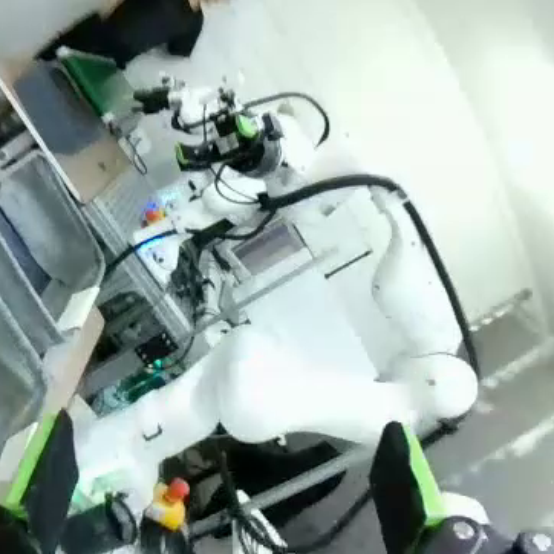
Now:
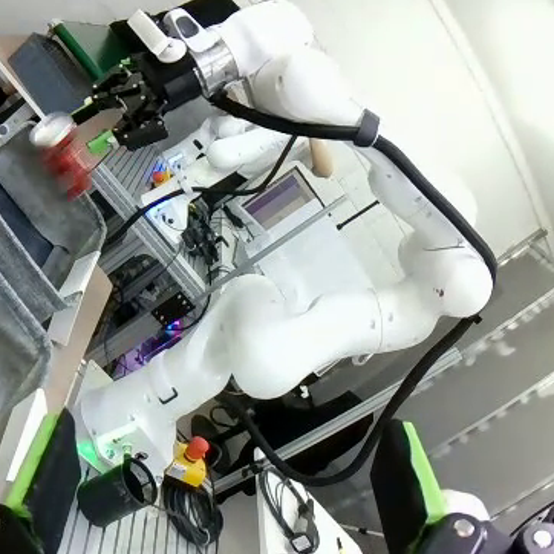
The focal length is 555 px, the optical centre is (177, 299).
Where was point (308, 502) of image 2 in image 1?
[282, 549]
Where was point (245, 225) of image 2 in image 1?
[232, 269]
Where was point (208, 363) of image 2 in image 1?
[196, 404]
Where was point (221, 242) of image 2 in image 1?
[208, 284]
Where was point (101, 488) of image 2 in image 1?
[81, 525]
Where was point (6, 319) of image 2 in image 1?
[6, 349]
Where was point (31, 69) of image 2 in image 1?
[35, 97]
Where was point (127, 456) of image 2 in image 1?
[108, 495]
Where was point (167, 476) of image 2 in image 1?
[145, 517]
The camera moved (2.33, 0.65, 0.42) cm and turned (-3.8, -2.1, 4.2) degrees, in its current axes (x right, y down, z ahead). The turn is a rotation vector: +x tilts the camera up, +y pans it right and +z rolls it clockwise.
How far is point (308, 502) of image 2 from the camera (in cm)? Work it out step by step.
Same point in image 1: (282, 549)
Lens distortion: too large to triangulate
Depth by eye ≈ 109.3 cm
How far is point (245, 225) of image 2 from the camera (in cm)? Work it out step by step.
Same point in image 1: (232, 269)
Lens distortion: small
With the camera's turn undone = (232, 269) rotated by (3.8, 2.1, -4.2) degrees = (249, 227)
Parallax in x = 249 - 245 = 4 px, too small to triangulate
Depth by eye ≈ 149.9 cm
